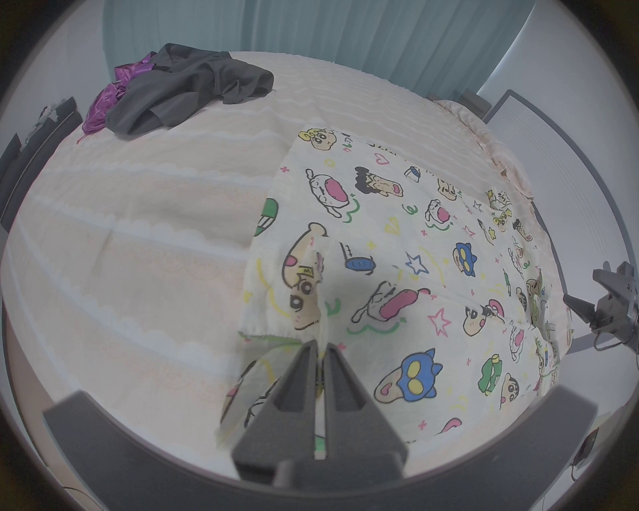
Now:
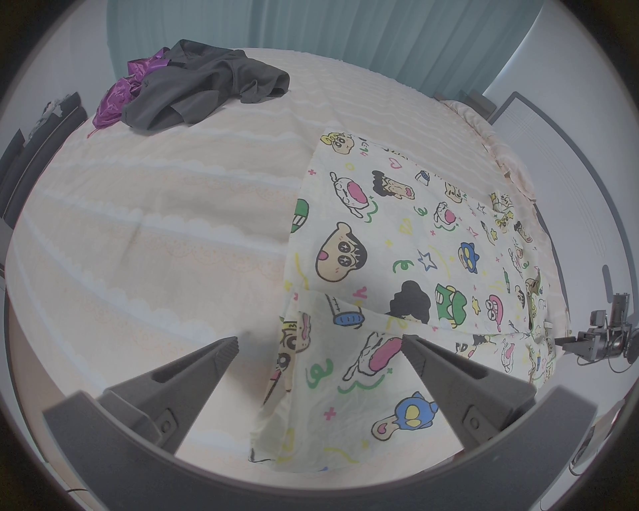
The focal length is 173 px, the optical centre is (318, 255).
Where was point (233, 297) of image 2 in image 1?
[193, 307]
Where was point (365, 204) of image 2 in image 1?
[345, 202]
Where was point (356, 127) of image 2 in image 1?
[341, 123]
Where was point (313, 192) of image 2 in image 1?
[285, 190]
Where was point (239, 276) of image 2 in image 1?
[199, 284]
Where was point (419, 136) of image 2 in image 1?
[409, 133]
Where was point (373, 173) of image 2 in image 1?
[357, 169]
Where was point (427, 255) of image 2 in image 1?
[417, 258]
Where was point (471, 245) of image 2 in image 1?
[468, 245]
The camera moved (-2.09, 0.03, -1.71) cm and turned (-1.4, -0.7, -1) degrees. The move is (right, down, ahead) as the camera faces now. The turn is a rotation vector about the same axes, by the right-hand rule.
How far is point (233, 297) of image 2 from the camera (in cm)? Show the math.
Same point in image 1: (193, 307)
Lens distortion: too large to triangulate
Depth by eye ≈ 11.5 cm
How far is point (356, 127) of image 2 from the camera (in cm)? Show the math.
Same point in image 1: (341, 123)
Lens distortion: too large to triangulate
Depth by eye ≈ 24.7 cm
